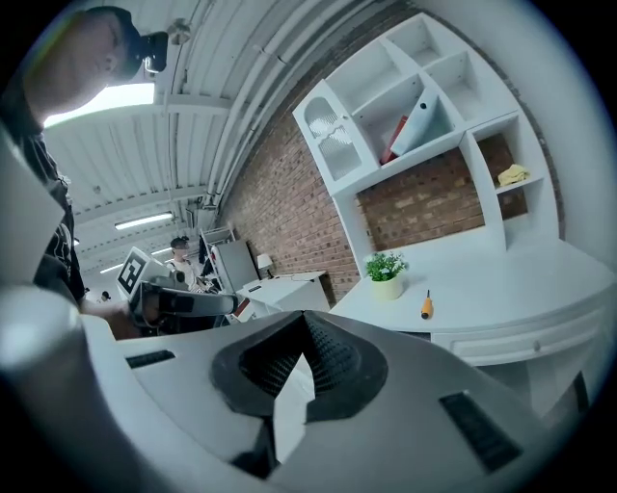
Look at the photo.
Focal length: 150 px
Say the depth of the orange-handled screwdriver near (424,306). 33.9 cm
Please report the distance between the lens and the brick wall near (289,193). 149.2 cm
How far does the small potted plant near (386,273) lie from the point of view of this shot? 50.4 cm
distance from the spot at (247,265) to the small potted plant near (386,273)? 240.2 cm
